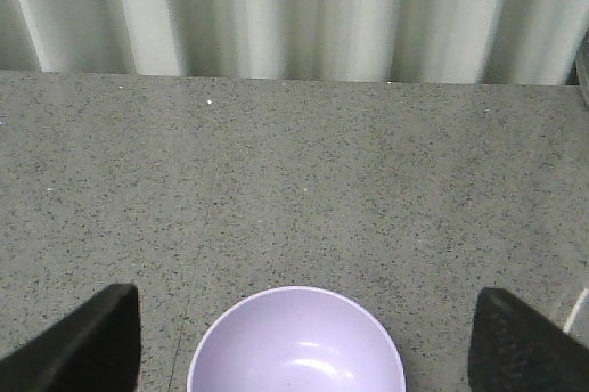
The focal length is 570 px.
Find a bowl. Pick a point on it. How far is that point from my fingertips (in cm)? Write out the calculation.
Where the fingertips would meet: pixel (310, 328), depth ≈ 12.0 cm
Bowl: pixel (296, 375), depth ≈ 39.9 cm
Forward = object depth - fingertip depth = 39.9 - 12.0 = 27.9 cm
Right of the fingertips ≈ -0.9 cm
Down from the fingertips ≈ 10.2 cm
Total distance = √(forward² + right² + down²) = √(27.9² + (-0.9)² + 10.2²) = 29.7 cm
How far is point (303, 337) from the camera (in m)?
0.407
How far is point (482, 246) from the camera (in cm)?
50.9
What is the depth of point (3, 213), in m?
0.530
